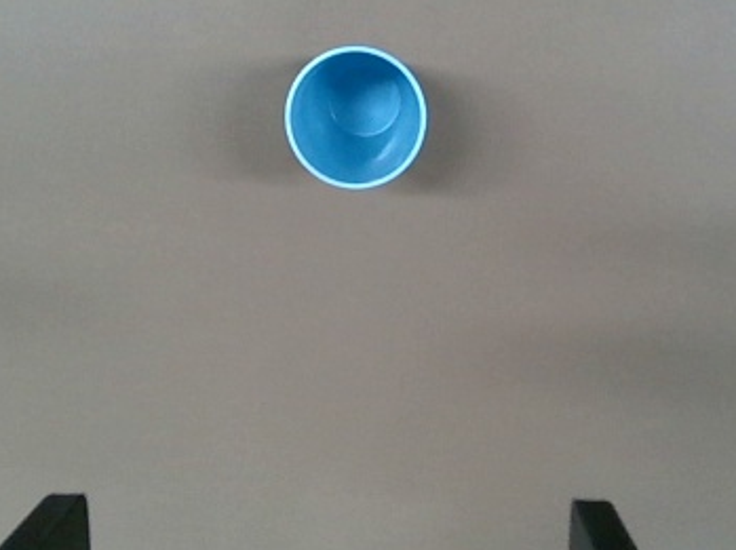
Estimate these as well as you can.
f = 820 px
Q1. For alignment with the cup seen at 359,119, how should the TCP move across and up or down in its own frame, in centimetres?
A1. left: 0.7, then up: 8.2

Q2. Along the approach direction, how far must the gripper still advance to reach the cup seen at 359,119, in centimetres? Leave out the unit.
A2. 40.3

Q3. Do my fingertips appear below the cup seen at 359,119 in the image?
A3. yes

